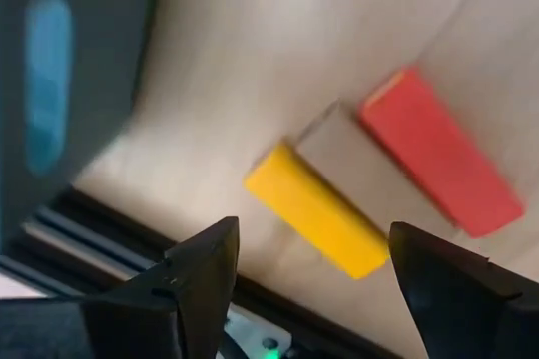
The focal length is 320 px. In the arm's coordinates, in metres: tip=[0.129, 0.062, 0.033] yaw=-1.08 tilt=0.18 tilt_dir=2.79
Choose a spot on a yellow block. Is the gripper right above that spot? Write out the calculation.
Yellow block: pixel (283, 183)
Where the gripper would land: (326, 188)
Offset right in the picture ~ -0.018 m
Offset up in the picture ~ 0.002 m
Picture right, in the arm's axes = (cos(yaw), sin(yaw)) = (cos(-1.08), sin(-1.08)) = (0.471, -0.882)
Picture up, in the arm's axes = (-sin(yaw), cos(yaw)) = (0.882, 0.471)
Move = offset right * picture right + offset up * picture up = -0.018 * (0.471, -0.882) + 0.002 * (0.882, 0.471) = (-0.007, 0.017) m
New position = tip + move = (0.129, 0.062) + (-0.007, 0.017) = (0.122, 0.079) m
Distance to move = sqrt((-0.007)**2 + 0.017**2) = 0.018 m
Lined up (within 0.02 m)? 0.018 < 0.02, so yes
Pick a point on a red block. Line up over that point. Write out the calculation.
Red block: pixel (407, 120)
Where the gripper would land: (326, 188)
Offset right in the picture ~ 0.029 m
Offset up in the picture ~ 0.033 m
Picture right, in the arm's axes = (cos(yaw), sin(yaw)) = (cos(-1.08), sin(-1.08)) = (0.471, -0.882)
Picture up, in the arm's axes = (-sin(yaw), cos(yaw)) = (0.882, 0.471)
Move = offset right * picture right + offset up * picture up = 0.029 * (0.471, -0.882) + 0.033 * (0.882, 0.471) = (0.043, -0.010) m
New position = tip + move = (0.129, 0.062) + (0.043, -0.010) = (0.172, 0.052) m
Distance to move = sqrt(0.043**2 + (-0.010)**2) = 0.044 m
Lined up before the move (within 0.02 m)? 0.044 >= 0.02, so no
